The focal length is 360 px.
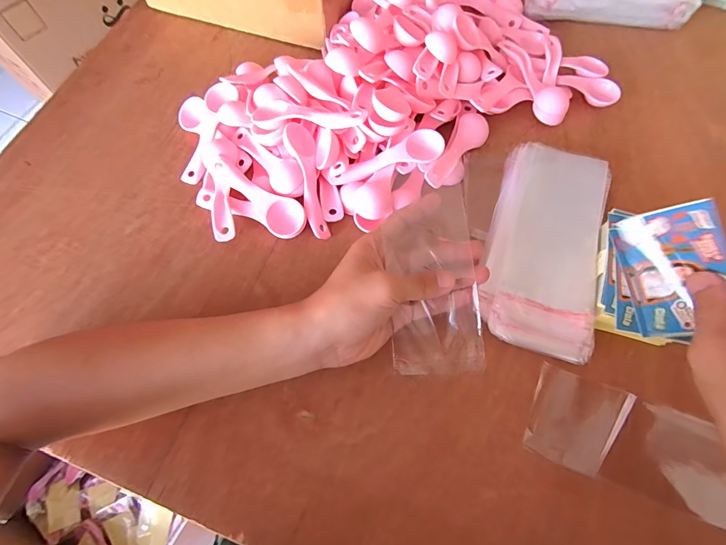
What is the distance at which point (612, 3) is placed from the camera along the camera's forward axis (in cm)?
44.5

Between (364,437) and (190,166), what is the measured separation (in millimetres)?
325

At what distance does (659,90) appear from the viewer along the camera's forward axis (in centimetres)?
42.8

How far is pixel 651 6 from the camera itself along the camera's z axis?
447 millimetres

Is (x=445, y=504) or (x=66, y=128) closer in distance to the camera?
(x=445, y=504)

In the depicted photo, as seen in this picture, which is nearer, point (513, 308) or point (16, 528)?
point (513, 308)

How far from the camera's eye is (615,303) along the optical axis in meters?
0.287

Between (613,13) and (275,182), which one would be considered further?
(613,13)

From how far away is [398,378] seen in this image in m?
0.304

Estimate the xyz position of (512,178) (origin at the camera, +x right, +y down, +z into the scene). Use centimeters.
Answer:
(15.3, -9.6, 37.1)

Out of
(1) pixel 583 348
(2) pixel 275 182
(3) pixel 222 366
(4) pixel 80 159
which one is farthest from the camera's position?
(4) pixel 80 159

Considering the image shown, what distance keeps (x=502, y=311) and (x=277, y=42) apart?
1.446 ft

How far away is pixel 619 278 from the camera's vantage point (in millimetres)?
294

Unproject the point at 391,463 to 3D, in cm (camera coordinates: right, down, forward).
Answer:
(2.2, 15.0, 28.3)

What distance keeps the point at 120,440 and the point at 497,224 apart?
37.5 centimetres

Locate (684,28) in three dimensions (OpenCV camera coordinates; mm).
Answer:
(426, -322, 479)

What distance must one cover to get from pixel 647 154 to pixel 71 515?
48.04 inches

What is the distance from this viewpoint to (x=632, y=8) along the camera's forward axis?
44.9 cm

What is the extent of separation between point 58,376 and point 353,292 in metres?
0.197

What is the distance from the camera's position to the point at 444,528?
0.267 m

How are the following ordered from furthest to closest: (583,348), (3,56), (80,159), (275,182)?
(3,56) > (80,159) > (275,182) > (583,348)

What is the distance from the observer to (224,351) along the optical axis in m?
0.251

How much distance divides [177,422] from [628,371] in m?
0.381
